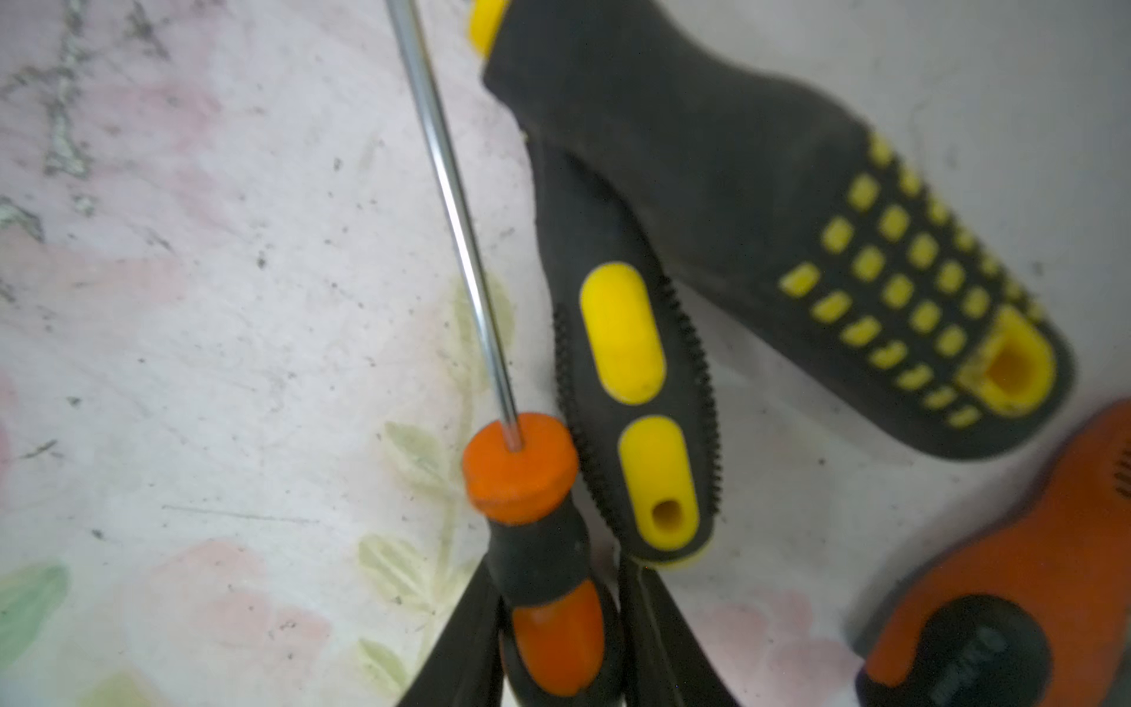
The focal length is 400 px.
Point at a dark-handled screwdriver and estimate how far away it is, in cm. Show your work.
Location: (630, 366)
Opposite edges: (555, 356), (694, 329)
Size in pixels = √((694 - 555)² + (356 - 329)²) = 142 px
Actual size ≈ 2.3 cm
Depth = focal length · actual size / size in pixels = 400 · 2.3 / 142 = 6.5 cm
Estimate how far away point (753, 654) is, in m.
0.106
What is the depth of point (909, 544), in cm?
9.5
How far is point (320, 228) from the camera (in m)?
0.081
